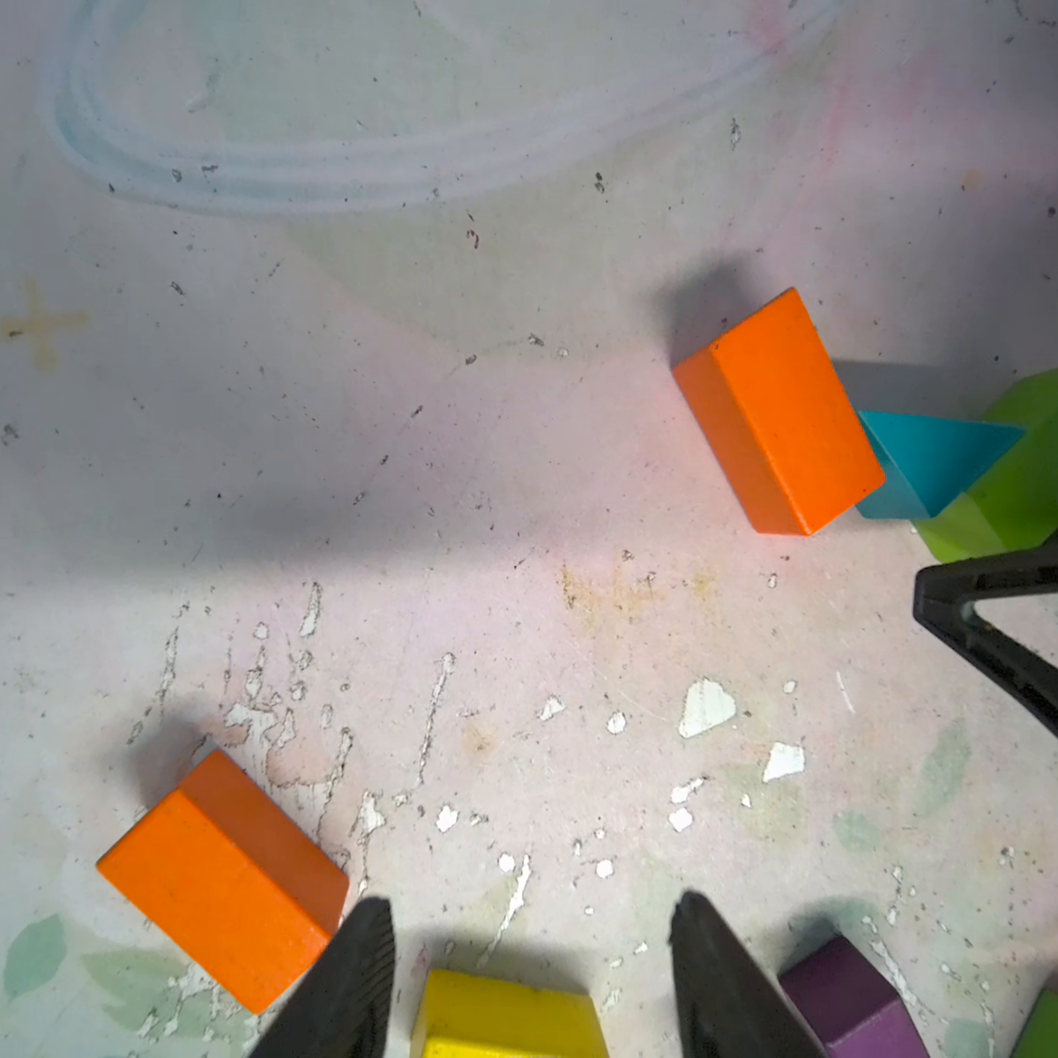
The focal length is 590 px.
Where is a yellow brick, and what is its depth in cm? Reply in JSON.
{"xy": [508, 1017], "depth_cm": 18.7}
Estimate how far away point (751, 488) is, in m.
0.186
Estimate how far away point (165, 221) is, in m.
0.170
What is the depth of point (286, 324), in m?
0.176
